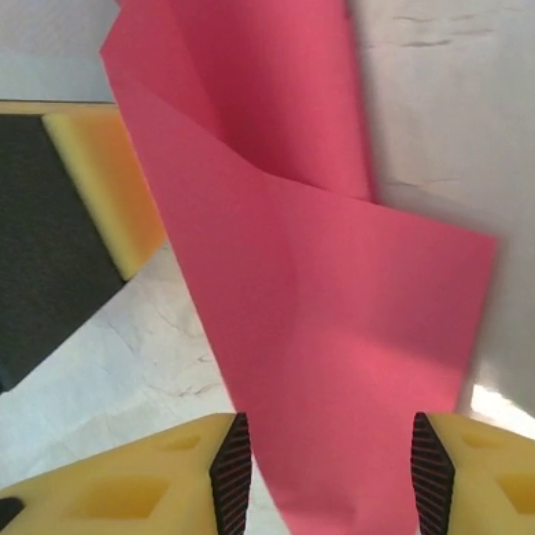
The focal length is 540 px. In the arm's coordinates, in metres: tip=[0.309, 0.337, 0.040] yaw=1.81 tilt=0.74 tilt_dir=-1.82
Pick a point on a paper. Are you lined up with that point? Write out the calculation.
Paper: pixel (338, 299)
Going straight down, the gripper lands at: (410, 388)
Offset right in the picture ≈ -0.018 m
Offset up in the picture ≈ 0.017 m
Picture right, in the arm's axes = (cos(yaw), sin(yaw)) = (cos(1.81), sin(1.81)) = (-0.237, 0.972)
Picture up, in the arm's axes = (-sin(yaw), cos(yaw)) = (-0.972, -0.237)
Move = offset right * picture right + offset up * picture up = -0.018 * (-0.237, 0.972) + 0.017 * (-0.972, -0.237) = (-0.012, -0.022) m
Target = tip + move = (0.309, 0.337) + (-0.012, -0.022) = (0.297, 0.315) m
Distance to move = sqrt((-0.012)^2 + (-0.022)^2) = 0.025 m
Lined up (within 0.02 m)? 0.025 >= 0.02, so no
